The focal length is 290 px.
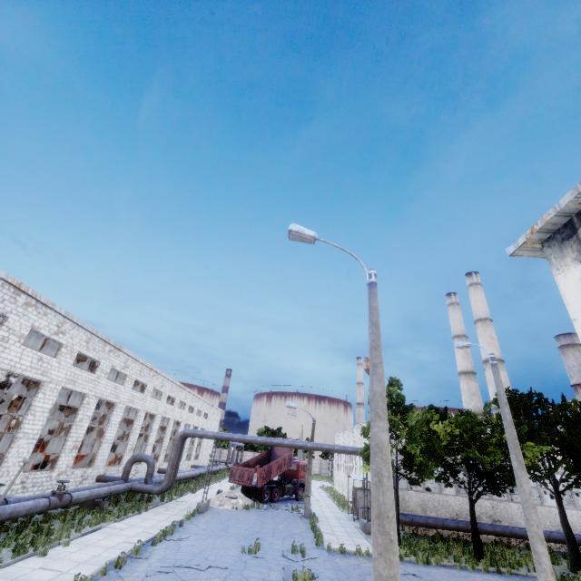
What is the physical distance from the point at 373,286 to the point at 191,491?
32006 mm

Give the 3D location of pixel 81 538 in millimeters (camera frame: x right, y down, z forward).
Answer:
(-9831, 11665, 13648)

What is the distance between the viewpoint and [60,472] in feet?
67.9

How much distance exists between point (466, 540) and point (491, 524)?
9.25 ft

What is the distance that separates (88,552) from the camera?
40.0 feet

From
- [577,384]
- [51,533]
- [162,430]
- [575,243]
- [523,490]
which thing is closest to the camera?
[575,243]

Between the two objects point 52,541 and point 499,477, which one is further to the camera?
point 499,477

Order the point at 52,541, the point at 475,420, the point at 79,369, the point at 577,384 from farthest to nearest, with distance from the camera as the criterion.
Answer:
1. the point at 577,384
2. the point at 79,369
3. the point at 475,420
4. the point at 52,541

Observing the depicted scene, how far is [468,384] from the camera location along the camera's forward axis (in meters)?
45.3

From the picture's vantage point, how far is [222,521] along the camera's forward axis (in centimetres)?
1959

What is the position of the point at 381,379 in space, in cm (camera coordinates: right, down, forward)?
(202, 196, 643)

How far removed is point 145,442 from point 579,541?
127 feet

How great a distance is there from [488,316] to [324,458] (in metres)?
56.9

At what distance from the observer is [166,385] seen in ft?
120

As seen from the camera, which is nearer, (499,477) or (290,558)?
(290,558)

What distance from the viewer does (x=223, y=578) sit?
36.7 feet

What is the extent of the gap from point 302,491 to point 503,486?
21.7m

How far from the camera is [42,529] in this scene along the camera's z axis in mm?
13828

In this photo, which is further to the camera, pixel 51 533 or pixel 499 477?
pixel 499 477

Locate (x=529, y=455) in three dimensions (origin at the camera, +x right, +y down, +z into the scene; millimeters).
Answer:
(13857, 9545, 16828)

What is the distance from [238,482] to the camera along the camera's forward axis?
27250 millimetres

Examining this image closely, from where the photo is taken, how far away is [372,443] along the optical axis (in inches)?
231

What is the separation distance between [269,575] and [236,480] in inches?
682
